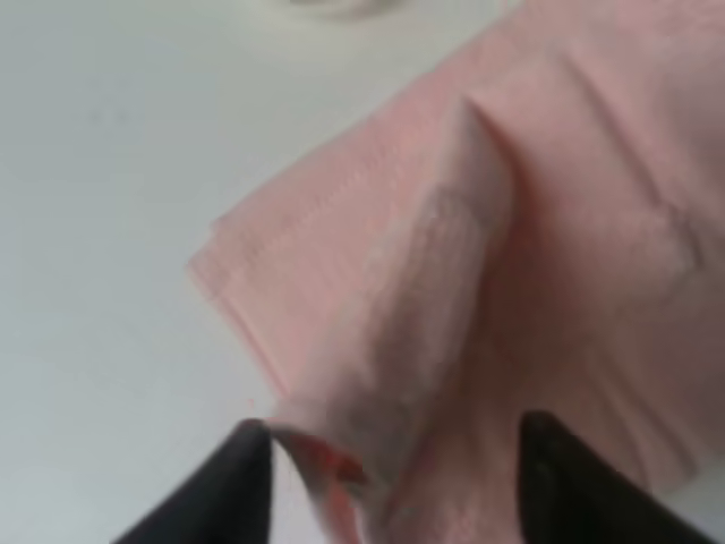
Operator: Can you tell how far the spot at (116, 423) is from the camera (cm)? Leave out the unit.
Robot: 20.1
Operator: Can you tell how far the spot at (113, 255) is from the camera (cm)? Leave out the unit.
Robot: 21.1
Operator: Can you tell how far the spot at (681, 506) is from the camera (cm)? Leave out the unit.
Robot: 17.5
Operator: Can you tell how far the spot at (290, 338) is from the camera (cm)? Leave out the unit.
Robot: 19.9
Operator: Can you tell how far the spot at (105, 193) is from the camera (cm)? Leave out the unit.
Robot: 21.5
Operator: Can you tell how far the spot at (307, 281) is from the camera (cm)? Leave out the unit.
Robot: 20.1
